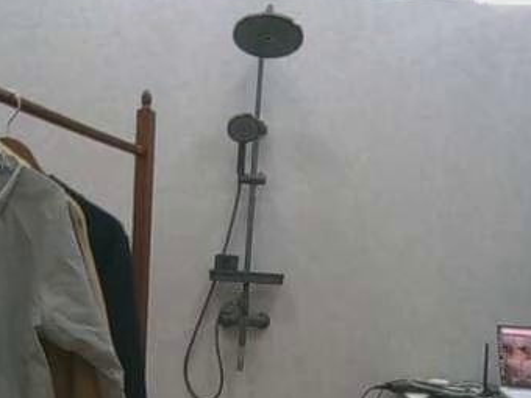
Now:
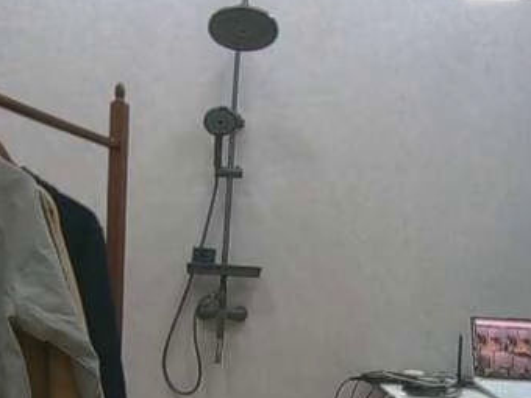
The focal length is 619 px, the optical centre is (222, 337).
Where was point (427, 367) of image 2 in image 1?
[452, 376]
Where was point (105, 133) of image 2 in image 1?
[131, 140]
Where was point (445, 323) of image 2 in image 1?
[470, 332]
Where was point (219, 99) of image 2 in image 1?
[243, 106]
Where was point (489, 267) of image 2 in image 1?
[515, 275]
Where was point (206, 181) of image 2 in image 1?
[229, 188]
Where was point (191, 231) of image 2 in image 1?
[213, 238]
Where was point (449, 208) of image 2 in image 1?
[474, 215]
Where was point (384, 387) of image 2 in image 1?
[409, 396]
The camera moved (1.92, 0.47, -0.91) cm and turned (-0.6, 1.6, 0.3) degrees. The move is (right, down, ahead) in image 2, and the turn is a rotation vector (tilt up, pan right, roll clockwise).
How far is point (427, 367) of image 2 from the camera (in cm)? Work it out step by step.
In image 1: (452, 376)
Lens distortion: small
Without the rotation = (452, 376) rotated by (0.6, -1.6, -0.3) degrees = (433, 368)
Parallax in x = 433 − 427 = 6 px, too small to triangulate
Estimated depth ≈ 241.0 cm
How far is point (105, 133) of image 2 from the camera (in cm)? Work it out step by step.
In image 1: (131, 140)
Lens distortion: small
Without the rotation = (131, 140) rotated by (0.6, -1.6, -0.3) degrees = (112, 132)
Parallax in x = 112 − 105 = 7 px, too small to triangulate
Estimated depth ≈ 230.1 cm
